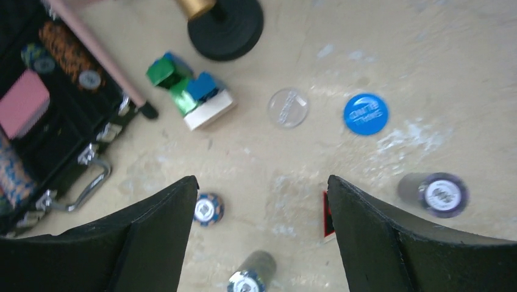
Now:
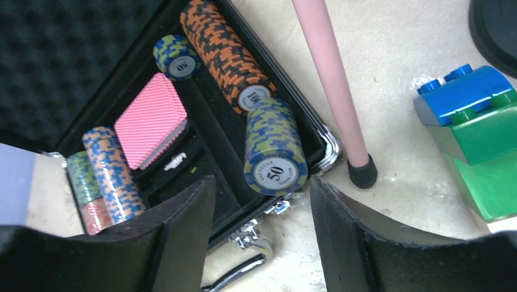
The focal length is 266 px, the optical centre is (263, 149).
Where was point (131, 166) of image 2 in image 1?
[10, 137]
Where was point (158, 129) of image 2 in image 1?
[29, 106]
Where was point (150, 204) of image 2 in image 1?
[26, 159]
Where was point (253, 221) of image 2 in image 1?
[90, 144]
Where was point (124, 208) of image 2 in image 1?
[3, 161]
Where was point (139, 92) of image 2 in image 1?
[13, 84]
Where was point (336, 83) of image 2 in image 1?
[104, 59]
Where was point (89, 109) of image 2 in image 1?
out of view
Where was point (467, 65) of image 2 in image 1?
[169, 51]
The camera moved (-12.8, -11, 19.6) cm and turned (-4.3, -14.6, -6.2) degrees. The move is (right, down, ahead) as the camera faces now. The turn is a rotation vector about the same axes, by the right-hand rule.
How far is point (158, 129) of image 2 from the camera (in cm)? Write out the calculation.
In image 1: (29, 106)
Lens distortion: small
With the camera's turn undone = (29, 106) rotated by (4.3, 14.6, 6.2) degrees = (132, 75)
Parallax in y = 75 - 129 = -54 px
Pixels from centre = 75 - 149 = -74 px
Depth = (focal length * move down - pixels from centre * move ahead) / parallax = (266 * (-11) - (-74) * 19.6) / (-54) = (-2926 - (-1450.4)) / (-54) = -1475.6 / (-54) = 27.3 cm
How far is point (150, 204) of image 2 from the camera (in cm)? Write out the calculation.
In image 1: (26, 159)
Lens distortion: small
With the camera's turn undone = (26, 159) rotated by (4.3, 14.6, 6.2) degrees = (128, 121)
Parallax in y = 121 - 204 = -83 px
Pixels from centre = 121 - 149 = -28 px
Depth = (focal length * move down - pixels from centre * move ahead) / parallax = (266 * (-11) - (-28) * 19.6) / (-83) = (-2926 - (-548.8)) / (-83) = -2377.2 / (-83) = 28.6 cm
